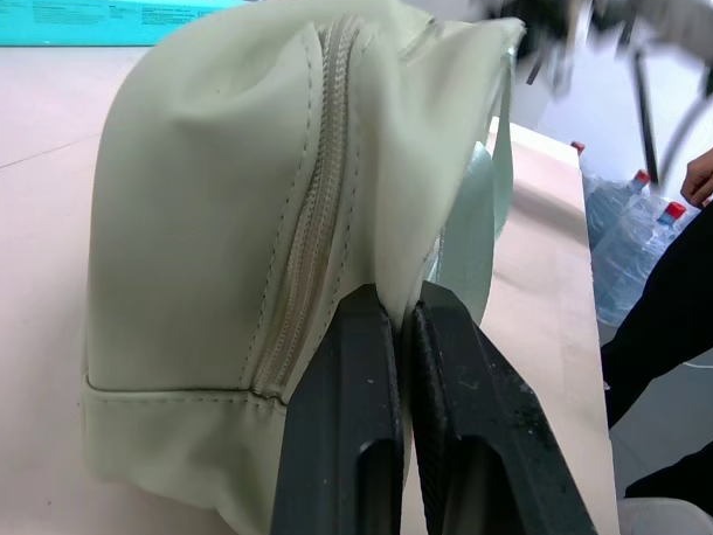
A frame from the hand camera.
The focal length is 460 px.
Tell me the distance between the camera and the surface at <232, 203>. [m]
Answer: 0.097
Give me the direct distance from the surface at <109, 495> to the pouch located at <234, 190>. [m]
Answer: 0.111
